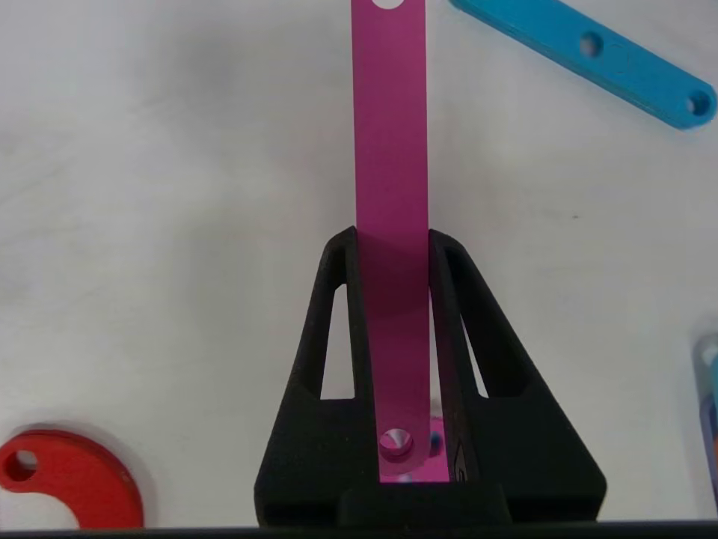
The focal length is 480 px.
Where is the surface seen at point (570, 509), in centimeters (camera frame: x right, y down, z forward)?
(2.9, 3.3, 6.6)

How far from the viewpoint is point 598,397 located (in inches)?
7.52

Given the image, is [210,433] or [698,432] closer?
[210,433]

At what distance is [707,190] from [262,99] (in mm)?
183

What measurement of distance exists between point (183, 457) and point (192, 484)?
10mm

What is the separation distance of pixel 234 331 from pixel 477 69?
0.134m

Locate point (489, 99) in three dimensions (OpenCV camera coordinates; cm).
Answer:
(5.0, -6.6, 18.5)

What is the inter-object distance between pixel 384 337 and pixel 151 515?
0.114 metres

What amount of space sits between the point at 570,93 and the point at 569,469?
0.539ft

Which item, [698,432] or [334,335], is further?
[698,432]

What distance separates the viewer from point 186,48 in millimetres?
169

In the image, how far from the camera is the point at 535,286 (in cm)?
18.7

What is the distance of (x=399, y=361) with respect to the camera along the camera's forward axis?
0.409 feet

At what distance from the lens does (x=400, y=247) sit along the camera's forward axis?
12.2 cm

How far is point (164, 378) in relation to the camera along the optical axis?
16.9 centimetres

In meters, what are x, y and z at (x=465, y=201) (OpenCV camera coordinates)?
(0.041, -0.026, 0.183)

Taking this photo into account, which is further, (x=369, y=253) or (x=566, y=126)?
(x=566, y=126)

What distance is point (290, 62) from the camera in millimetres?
174

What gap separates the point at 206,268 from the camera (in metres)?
0.170

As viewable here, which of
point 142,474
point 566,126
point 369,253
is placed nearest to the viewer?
point 369,253

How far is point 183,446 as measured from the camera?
0.558ft

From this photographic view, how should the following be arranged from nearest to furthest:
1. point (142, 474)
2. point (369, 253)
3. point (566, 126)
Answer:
point (369, 253)
point (142, 474)
point (566, 126)

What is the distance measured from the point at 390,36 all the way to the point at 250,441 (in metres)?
0.139
